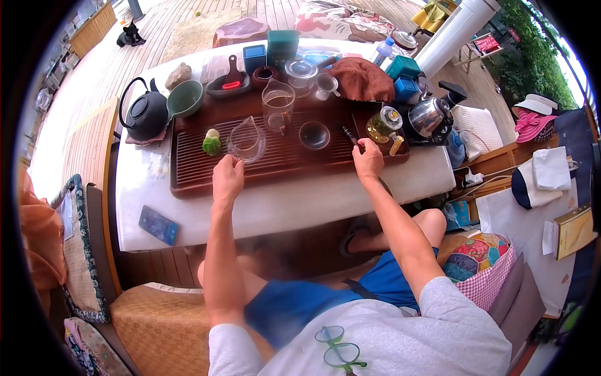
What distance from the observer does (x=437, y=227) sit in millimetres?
506

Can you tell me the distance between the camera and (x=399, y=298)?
44.8 centimetres

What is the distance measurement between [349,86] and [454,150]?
698mm

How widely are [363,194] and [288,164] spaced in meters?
0.24

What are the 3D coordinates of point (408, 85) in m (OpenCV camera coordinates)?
(0.358, -0.386, 0.602)

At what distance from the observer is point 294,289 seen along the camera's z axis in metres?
0.46

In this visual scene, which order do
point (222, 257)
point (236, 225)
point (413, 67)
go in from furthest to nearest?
point (413, 67)
point (236, 225)
point (222, 257)

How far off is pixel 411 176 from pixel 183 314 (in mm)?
964

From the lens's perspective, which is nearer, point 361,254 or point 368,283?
point 368,283

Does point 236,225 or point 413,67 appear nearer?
point 236,225

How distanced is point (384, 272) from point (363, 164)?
0.36m

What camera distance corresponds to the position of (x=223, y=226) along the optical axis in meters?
0.32

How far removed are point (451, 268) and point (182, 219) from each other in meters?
0.92

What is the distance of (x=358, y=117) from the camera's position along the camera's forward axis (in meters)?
0.60

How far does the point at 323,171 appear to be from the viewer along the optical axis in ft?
1.81

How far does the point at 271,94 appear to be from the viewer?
433 mm

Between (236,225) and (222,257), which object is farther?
(236,225)

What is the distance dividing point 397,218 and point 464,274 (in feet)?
1.41

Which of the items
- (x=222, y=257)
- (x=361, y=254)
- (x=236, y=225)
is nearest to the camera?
(x=222, y=257)

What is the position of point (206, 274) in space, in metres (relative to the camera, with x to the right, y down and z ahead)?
(-0.202, 0.163, 0.292)

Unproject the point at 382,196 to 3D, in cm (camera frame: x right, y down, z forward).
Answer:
(16.0, 2.3, 43.5)

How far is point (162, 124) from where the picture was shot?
1.513 feet

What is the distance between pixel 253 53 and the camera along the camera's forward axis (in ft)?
1.60
